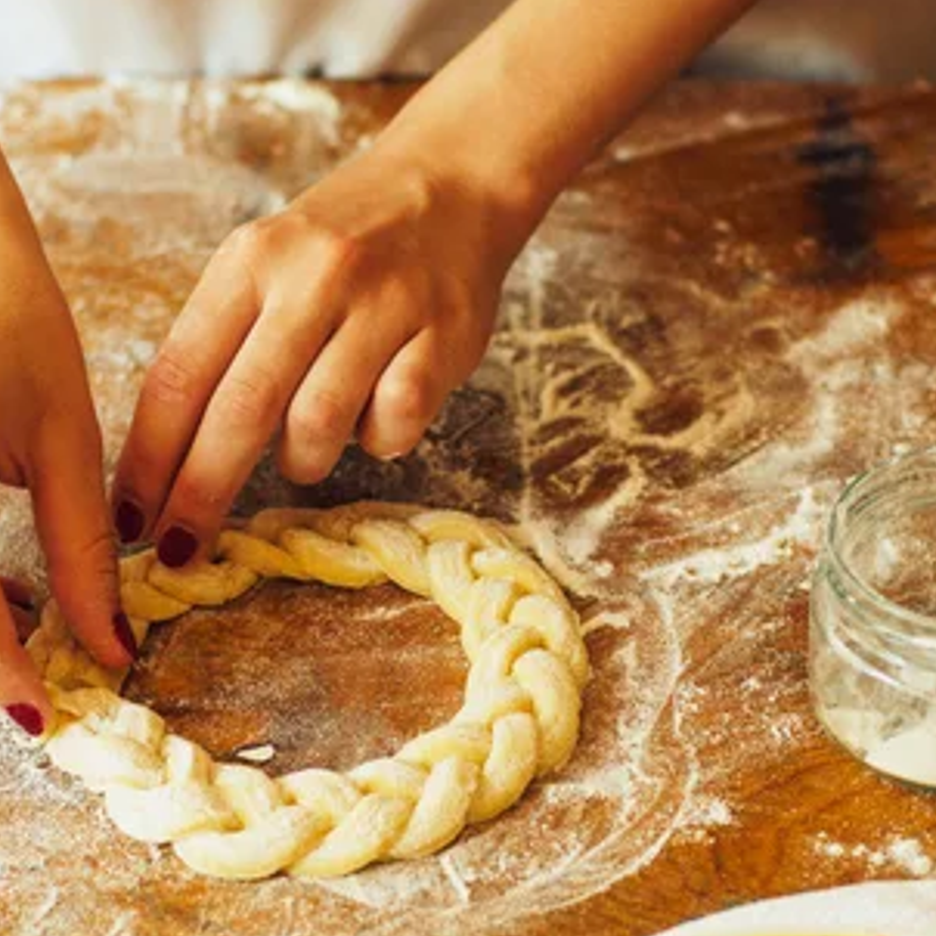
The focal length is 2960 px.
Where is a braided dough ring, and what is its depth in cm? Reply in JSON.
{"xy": [326, 801], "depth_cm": 86.2}
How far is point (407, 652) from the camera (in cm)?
92.9
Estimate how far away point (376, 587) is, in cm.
94.8
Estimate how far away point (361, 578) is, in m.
0.942
